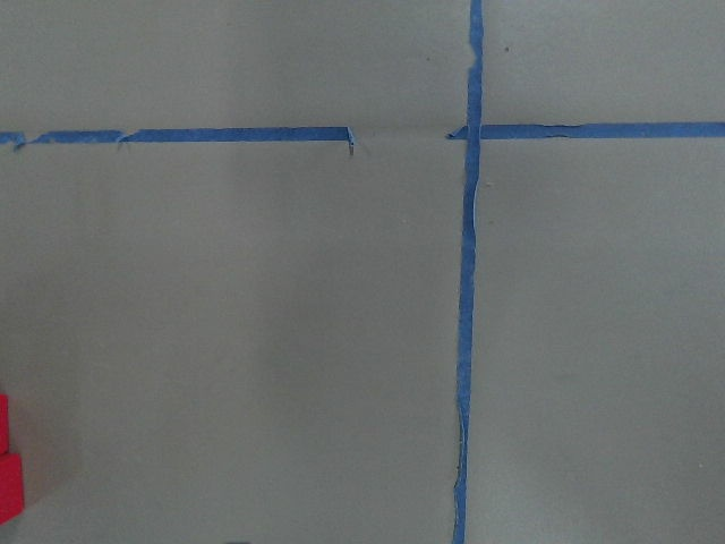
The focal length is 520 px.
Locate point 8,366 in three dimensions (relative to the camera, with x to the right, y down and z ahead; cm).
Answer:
(-29.5, 8.0, 43.3)

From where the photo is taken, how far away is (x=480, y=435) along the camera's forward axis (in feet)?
1.24

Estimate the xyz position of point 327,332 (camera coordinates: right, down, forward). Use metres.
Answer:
(-0.027, 0.047, 0.392)

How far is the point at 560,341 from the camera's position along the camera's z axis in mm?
367

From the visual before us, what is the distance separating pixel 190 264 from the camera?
0.41m

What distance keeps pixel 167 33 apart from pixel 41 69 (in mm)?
112

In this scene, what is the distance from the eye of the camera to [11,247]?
0.43 meters

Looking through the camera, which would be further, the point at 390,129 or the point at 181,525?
the point at 181,525

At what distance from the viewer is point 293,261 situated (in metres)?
0.40

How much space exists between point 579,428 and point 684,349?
89mm

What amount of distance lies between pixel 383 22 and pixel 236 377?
0.29m

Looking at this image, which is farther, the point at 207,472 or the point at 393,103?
the point at 207,472

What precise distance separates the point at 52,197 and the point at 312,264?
22.2cm

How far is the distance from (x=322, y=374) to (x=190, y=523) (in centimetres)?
16.1

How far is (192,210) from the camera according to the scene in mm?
406

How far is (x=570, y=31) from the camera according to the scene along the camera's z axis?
0.36 metres

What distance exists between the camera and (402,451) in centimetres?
38.6

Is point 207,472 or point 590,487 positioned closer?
point 590,487

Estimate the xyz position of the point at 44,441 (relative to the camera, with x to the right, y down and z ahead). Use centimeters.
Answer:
(-26.3, 14.1, 43.0)

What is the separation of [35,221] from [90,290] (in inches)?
2.91

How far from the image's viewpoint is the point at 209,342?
0.41 meters
